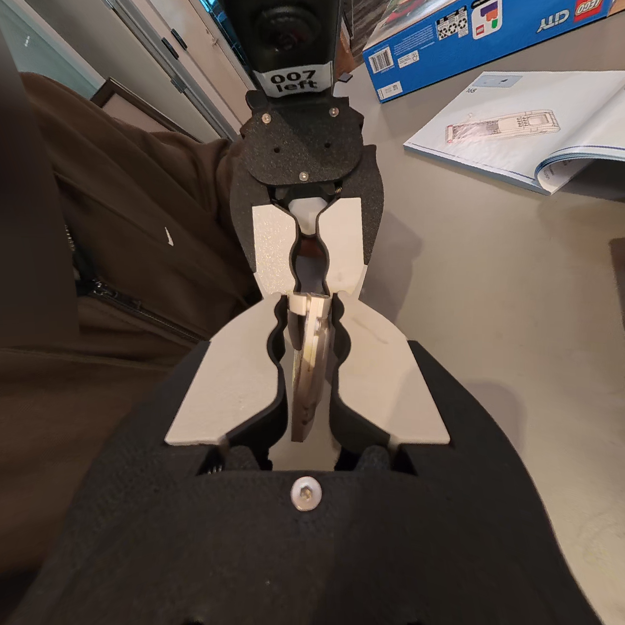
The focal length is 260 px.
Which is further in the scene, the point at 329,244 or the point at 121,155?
the point at 121,155

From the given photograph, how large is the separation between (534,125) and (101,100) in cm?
88.2

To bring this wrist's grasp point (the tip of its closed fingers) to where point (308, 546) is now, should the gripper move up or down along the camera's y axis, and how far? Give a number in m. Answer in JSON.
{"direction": "down", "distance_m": 0.047}

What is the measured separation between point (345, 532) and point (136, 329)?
0.240 meters

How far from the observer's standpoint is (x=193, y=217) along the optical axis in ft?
1.093

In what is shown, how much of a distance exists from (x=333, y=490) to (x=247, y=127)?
190mm

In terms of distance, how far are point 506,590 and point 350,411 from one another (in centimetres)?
3.9

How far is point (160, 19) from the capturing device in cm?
231.7

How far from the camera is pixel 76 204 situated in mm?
225

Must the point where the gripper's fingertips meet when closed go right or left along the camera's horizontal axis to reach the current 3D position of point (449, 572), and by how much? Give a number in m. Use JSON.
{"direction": "right", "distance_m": 0.022}

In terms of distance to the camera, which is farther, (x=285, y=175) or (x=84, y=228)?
(x=84, y=228)

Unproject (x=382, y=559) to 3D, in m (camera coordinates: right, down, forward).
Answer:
(0.011, 0.040, 0.042)

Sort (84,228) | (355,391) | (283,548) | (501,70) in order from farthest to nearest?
(501,70) → (84,228) → (355,391) → (283,548)

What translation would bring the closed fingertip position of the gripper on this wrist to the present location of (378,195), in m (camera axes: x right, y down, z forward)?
(0.041, -0.061, 0.013)

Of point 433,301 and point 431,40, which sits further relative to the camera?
point 431,40

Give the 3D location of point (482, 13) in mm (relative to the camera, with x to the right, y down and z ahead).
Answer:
(197, -346, 304)

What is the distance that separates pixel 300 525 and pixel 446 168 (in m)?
0.359

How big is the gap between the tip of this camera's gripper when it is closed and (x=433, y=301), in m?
0.144

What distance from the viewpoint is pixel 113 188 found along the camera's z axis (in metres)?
0.255

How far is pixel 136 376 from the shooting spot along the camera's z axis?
0.217 meters

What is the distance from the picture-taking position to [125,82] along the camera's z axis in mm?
2441

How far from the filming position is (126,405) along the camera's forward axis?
0.206 metres

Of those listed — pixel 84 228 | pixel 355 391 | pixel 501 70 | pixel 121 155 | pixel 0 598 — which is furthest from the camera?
pixel 501 70

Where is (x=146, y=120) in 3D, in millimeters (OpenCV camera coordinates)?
(-426, -491, 673)

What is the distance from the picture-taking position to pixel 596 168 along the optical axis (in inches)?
8.38

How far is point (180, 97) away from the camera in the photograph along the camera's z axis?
8.385 ft

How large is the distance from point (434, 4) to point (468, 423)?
1.640ft
